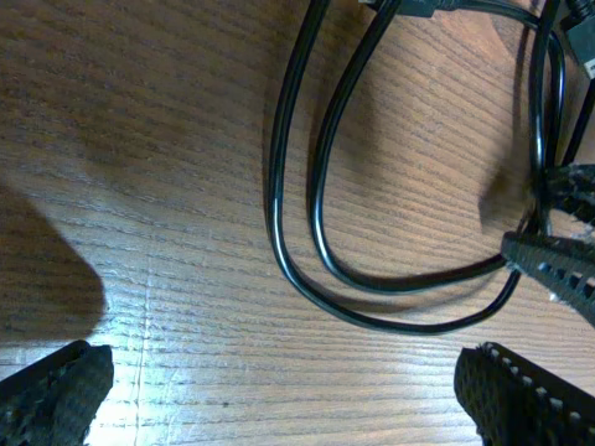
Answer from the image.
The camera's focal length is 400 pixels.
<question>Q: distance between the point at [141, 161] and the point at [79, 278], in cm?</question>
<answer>3.3</answer>
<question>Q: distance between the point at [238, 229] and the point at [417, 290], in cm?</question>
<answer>8.4</answer>
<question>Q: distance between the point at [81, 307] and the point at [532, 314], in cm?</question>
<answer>22.2</answer>
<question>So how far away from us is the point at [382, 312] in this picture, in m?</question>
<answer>0.159</answer>
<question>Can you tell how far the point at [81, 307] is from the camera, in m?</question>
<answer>0.100</answer>
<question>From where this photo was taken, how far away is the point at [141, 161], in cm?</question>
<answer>9.7</answer>
